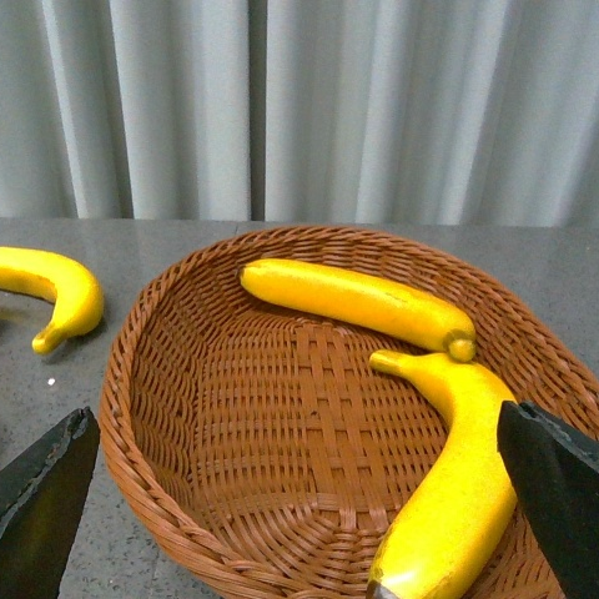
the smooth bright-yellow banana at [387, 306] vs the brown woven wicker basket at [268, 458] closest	the brown woven wicker basket
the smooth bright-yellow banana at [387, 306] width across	1.5 inches
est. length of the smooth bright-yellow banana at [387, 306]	7.1 inches
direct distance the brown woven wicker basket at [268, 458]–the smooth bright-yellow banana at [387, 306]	5.9 inches
